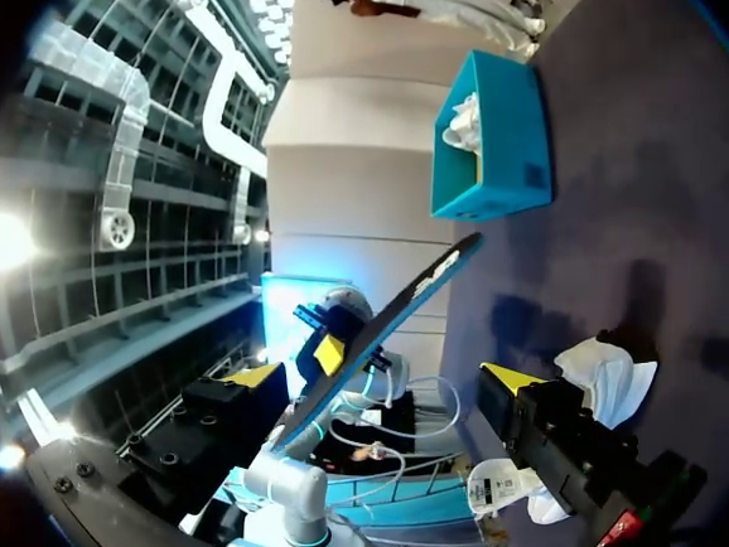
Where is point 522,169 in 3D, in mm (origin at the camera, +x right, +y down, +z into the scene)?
(253, -169, 350)

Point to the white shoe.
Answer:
(604, 374)

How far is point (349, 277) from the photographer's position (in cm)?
210.9

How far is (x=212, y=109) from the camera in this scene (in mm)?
3519

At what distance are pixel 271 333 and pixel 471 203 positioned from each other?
174.3 centimetres

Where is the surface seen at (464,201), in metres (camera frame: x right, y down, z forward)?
(0.189, -0.138, 0.466)

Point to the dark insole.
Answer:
(397,315)

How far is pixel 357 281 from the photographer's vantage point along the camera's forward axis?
2117mm

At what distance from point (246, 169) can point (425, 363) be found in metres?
5.271

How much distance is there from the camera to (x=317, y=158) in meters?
1.646

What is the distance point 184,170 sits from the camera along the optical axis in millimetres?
3927

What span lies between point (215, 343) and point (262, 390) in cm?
630.3

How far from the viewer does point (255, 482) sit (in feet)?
1.315

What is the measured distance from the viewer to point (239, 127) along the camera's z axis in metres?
4.789

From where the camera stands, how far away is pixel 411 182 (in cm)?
171.9

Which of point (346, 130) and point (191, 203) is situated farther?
point (191, 203)

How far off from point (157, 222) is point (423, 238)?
174.08 inches

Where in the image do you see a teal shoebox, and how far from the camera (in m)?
(505, 164), 0.350 m

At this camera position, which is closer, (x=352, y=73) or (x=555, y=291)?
(x=555, y=291)

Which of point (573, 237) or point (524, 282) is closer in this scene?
point (573, 237)
